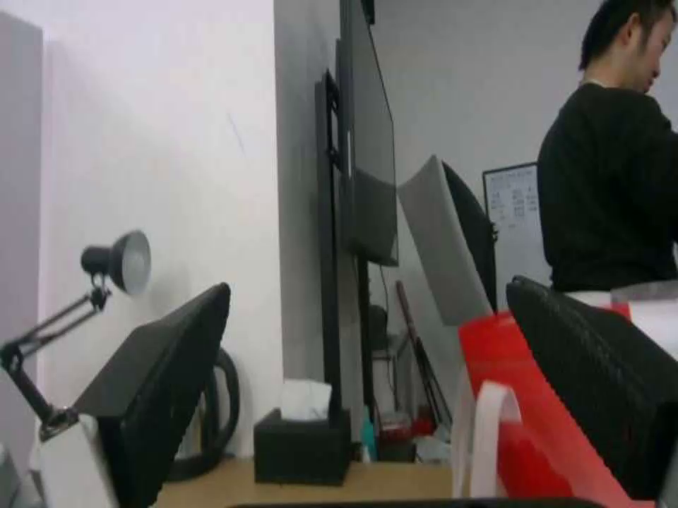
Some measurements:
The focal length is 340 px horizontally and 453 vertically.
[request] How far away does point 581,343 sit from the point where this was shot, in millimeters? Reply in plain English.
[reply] From the viewpoint of this photo, point 581,343 is 85 mm away.
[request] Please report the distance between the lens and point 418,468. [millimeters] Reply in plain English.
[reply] The estimated depth of point 418,468 from the camera is 800 mm.
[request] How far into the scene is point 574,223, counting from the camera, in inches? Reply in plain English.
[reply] Seen from the camera, point 574,223 lies at a depth of 40.0 in.
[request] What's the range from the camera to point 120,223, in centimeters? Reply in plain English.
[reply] In camera coordinates, point 120,223 has a depth of 100.9 cm.
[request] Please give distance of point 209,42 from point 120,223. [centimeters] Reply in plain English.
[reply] The vector from point 209,42 to point 120,223 has a length of 47.6 cm.
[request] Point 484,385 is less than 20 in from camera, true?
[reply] yes
